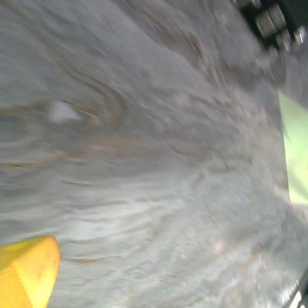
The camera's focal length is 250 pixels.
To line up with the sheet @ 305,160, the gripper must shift right.
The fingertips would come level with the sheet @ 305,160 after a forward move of 342 mm.
